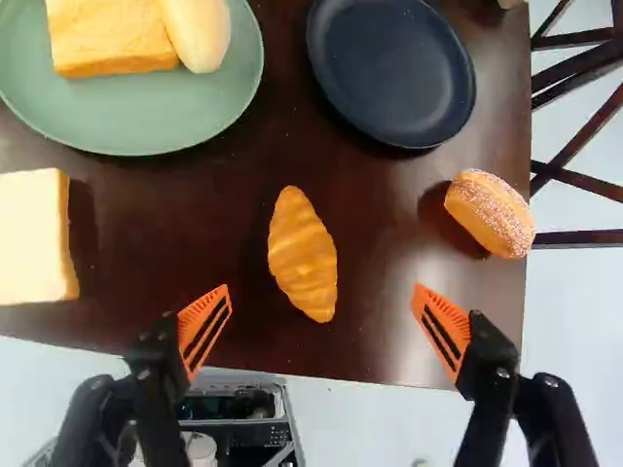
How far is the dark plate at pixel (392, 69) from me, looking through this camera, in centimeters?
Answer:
32.3 centimeters
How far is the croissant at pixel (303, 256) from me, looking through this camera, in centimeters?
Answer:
21.8 centimeters
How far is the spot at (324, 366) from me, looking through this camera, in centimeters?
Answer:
25.9 centimeters
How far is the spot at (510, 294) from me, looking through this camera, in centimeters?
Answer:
33.9 centimeters
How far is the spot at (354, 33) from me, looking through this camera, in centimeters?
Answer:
31.2 centimeters
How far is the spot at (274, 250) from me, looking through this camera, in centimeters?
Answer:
22.6 centimeters
